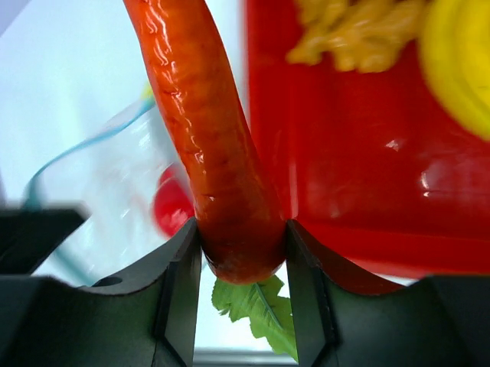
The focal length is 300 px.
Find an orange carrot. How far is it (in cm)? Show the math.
Position in the image: (207, 138)
Edge pixels: (174, 146), (247, 123)
Span in the image = sqrt((247 - 174)^2 + (146 - 123)^2) = 77 px
Real span: about 2.9 cm
Distance from the camera = focal length * real span / span in the image = 300 * 2.9 / 77 = 11.3 cm
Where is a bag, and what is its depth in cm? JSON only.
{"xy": [107, 183], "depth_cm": 53.3}
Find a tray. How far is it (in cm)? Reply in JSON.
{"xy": [367, 168], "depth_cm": 32.1}
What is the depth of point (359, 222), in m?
0.332
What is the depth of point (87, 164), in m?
0.554
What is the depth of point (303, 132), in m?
0.349
